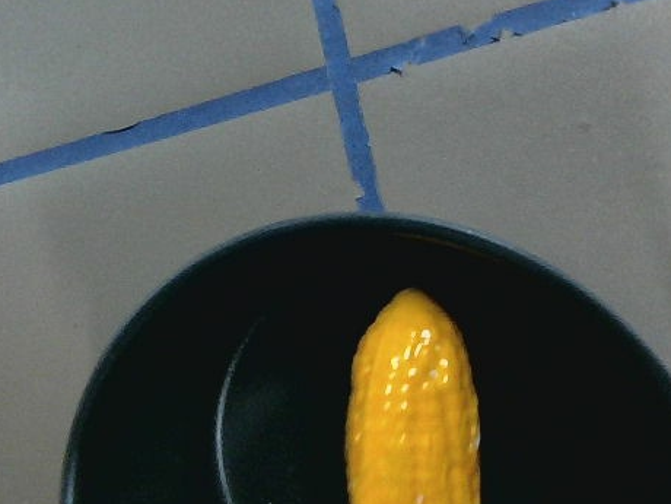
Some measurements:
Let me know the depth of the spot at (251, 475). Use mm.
The camera is 268 mm from the spot at (251, 475).
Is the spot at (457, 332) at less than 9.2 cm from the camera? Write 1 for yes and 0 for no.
0
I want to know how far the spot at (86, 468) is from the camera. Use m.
The spot at (86, 468) sits about 0.208 m away.
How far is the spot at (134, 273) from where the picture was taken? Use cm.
Maybe 28.5 cm.
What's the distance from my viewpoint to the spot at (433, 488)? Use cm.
It's about 19.0 cm away.
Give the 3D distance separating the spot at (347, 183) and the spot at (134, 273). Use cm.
approx 10.0 cm
